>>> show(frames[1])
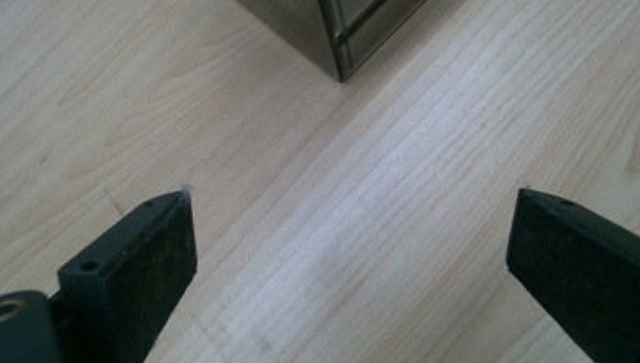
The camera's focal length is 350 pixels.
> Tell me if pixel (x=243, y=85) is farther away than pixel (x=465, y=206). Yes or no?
yes
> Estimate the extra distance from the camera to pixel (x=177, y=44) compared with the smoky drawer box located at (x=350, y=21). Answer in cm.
6.8 cm
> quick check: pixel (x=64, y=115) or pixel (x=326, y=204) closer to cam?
pixel (x=326, y=204)
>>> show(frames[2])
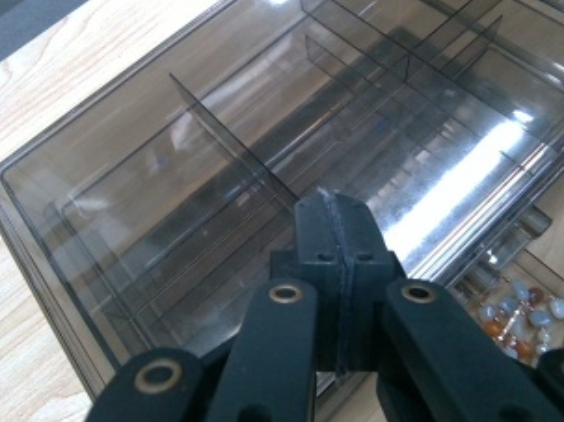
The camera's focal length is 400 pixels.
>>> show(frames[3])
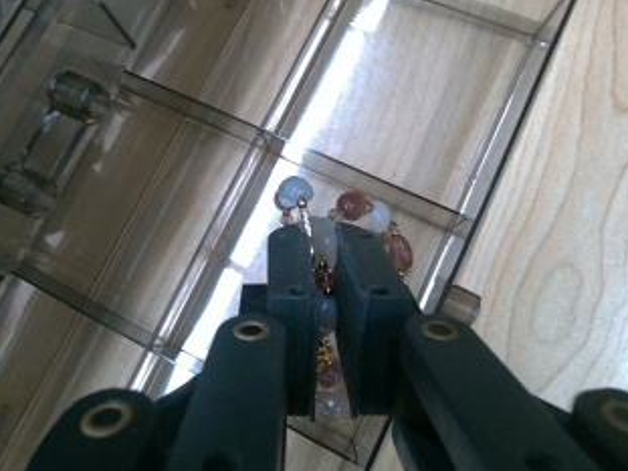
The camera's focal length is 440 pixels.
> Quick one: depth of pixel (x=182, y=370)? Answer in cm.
13.7 cm
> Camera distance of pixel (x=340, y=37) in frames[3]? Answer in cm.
15.9 cm
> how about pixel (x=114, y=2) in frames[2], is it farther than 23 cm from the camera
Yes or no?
yes
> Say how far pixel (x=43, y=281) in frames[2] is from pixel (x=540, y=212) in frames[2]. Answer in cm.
15.4 cm
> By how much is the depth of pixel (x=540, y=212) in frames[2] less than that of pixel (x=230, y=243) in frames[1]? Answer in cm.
7.2 cm
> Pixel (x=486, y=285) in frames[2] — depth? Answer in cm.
12.0 cm
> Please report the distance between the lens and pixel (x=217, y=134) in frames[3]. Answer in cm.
15.4 cm
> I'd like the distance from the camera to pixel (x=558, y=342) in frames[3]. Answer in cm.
13.5 cm
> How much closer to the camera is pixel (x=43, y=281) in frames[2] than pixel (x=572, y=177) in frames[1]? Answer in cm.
4.9 cm
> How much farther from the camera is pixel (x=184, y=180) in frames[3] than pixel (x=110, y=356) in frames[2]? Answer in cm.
3.7 cm
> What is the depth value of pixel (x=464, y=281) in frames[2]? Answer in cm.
12.1 cm
